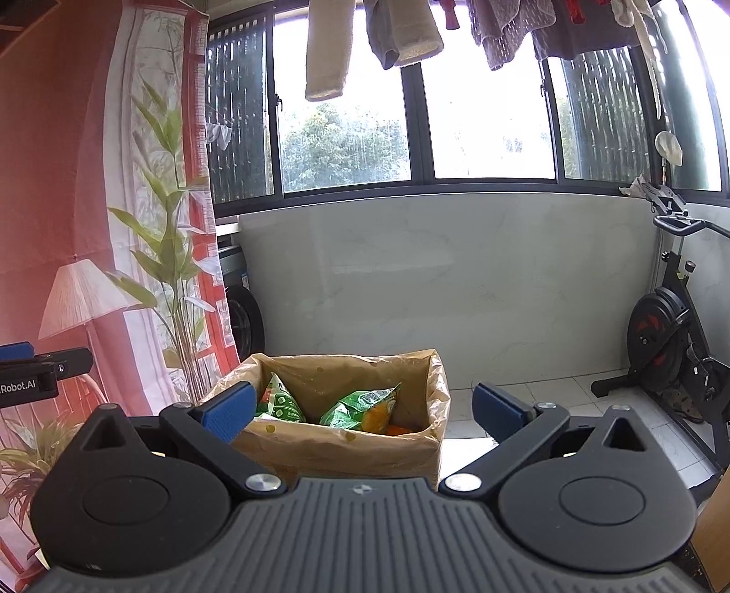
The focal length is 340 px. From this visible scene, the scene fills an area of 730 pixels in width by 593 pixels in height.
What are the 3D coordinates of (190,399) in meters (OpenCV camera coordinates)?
(-0.458, 0.260, 0.799)

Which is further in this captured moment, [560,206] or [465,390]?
[465,390]

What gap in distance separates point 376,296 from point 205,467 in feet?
5.112

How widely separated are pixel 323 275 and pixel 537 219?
1061 millimetres

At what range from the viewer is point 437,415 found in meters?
0.339

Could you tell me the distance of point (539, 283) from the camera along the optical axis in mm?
1503

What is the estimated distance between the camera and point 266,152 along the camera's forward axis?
165.9cm

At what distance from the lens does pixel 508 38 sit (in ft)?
3.005

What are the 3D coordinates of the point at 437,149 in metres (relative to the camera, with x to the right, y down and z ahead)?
(0.372, -0.747, 1.536)

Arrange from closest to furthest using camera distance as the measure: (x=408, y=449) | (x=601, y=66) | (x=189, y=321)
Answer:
1. (x=408, y=449)
2. (x=189, y=321)
3. (x=601, y=66)

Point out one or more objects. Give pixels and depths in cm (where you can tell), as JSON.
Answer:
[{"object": "tan plastic bag", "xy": [347, 445], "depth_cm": 31.9}, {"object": "exercise bike", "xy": [671, 347]}]

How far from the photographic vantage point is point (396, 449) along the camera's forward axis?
1.020ft

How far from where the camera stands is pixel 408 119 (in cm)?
150.8

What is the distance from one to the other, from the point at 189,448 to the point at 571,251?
1760 millimetres

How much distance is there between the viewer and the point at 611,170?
1.446m

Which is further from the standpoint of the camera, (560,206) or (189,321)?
(560,206)

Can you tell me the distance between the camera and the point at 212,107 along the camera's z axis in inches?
64.28

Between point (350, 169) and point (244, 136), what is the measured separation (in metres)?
0.645
